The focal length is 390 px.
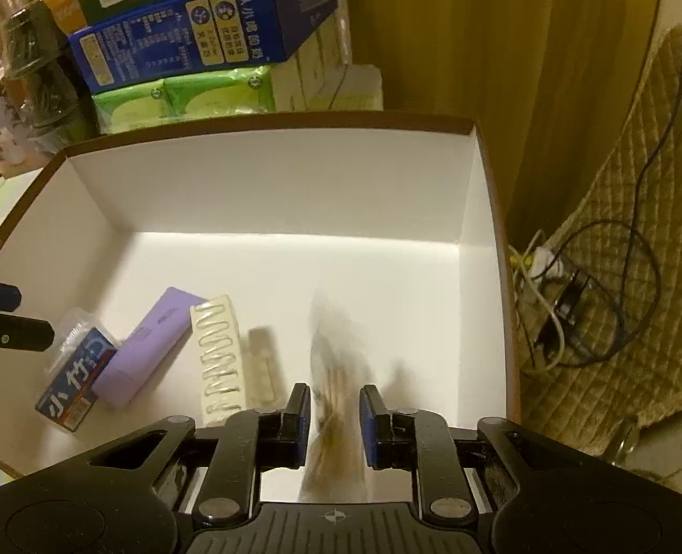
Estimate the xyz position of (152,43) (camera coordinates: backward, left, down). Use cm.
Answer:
(-33.8, 19.9, -25.5)

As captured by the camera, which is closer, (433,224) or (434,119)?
(434,119)

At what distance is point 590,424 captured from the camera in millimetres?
501

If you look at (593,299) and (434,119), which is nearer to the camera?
(434,119)

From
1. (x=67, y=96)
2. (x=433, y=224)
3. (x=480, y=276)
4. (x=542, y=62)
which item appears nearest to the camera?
(x=480, y=276)

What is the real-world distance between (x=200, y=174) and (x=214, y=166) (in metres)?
0.015

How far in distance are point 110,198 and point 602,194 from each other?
2.269 feet

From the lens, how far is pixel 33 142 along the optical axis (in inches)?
17.87

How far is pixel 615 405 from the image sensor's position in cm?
47.1

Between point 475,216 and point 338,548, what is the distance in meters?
0.216

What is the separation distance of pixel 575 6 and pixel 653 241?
0.364 m

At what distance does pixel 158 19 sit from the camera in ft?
1.032

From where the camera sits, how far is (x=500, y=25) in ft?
1.526

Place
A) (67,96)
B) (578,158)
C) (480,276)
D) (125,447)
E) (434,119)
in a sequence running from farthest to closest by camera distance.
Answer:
(578,158)
(67,96)
(434,119)
(480,276)
(125,447)

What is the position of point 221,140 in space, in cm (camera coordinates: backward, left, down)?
(-26.0, 8.3, -9.7)

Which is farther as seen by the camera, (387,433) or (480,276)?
(480,276)

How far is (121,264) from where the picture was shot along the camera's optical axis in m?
0.336

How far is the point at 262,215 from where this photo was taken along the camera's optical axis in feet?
1.035

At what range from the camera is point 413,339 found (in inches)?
10.43

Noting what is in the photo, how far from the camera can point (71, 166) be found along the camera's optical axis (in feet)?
0.949

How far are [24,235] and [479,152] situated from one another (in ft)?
1.112

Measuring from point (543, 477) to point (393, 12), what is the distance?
586mm

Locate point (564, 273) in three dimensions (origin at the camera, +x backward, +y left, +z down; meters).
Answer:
(-0.622, -0.395, -0.011)
